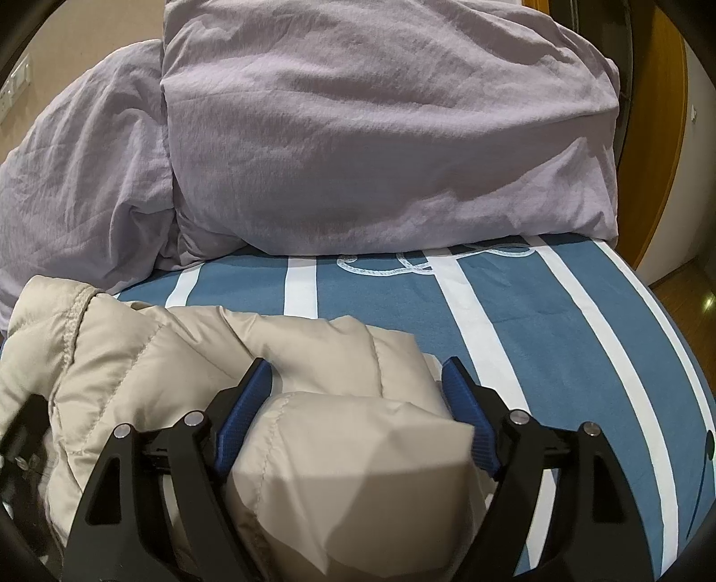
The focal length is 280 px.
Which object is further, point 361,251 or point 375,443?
point 361,251

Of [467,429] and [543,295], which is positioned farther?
[543,295]

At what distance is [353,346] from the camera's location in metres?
0.11

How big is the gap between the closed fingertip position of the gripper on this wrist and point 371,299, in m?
0.10

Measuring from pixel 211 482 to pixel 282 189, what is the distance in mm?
203

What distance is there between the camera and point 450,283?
0.743 feet

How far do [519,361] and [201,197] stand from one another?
29.7 centimetres

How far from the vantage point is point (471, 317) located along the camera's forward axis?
199mm

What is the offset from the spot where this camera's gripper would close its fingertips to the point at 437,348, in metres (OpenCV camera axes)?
(0.054, 0.003, 0.054)

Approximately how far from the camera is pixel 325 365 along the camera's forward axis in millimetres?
110

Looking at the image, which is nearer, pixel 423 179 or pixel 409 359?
pixel 409 359

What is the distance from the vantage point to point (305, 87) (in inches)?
6.30

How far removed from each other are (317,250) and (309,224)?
0.03 m

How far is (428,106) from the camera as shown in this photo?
0.18 metres

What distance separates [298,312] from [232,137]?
15.1 centimetres

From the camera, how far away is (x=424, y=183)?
210 millimetres

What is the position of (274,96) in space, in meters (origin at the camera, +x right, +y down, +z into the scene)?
(-0.061, -0.142, 0.159)

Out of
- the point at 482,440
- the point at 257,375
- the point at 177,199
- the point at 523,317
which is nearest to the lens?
the point at 482,440

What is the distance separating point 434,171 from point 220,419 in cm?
21.6

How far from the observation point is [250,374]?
0.10m

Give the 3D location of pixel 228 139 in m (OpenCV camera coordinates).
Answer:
(-0.103, -0.120, 0.177)

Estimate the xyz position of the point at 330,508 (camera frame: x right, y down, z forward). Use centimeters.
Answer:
(-0.7, 5.7, 5.5)

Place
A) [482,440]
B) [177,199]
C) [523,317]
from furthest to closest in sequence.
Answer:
1. [177,199]
2. [523,317]
3. [482,440]

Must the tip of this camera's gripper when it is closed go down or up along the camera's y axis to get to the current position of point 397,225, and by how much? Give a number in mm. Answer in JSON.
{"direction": "up", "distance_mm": 93}

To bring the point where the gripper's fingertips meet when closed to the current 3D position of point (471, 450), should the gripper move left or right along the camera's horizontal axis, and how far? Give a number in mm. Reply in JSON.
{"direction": "right", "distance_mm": 35}

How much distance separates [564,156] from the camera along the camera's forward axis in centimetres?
21.6

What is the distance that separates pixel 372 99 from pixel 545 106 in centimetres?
18.9
